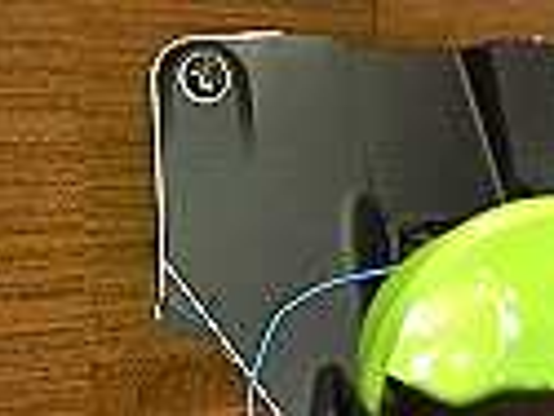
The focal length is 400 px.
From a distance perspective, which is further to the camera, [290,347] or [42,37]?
[42,37]

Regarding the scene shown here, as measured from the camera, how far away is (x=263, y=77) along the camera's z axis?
1.498 feet

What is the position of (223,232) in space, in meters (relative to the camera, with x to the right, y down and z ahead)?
(-0.055, 0.025, 0.419)

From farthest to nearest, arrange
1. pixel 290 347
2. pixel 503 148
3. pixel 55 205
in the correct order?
pixel 55 205 → pixel 503 148 → pixel 290 347

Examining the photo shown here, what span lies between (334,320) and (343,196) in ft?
0.436

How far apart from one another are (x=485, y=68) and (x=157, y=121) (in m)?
0.424

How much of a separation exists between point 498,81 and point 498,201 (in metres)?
0.154

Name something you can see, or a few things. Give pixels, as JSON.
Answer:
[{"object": "green bowl", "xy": [529, 298]}]

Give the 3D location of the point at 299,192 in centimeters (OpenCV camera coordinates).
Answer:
(2.4, -1.7, 43.7)

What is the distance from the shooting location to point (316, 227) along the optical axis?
1.412ft

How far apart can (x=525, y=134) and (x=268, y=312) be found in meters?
0.391

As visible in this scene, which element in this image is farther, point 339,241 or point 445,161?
point 445,161

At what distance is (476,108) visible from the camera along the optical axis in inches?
21.19

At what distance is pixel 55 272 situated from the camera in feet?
2.011

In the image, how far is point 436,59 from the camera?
55.4cm

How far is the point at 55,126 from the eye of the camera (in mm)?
575

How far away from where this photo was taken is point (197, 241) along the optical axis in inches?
16.29

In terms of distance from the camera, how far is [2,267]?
0.621m
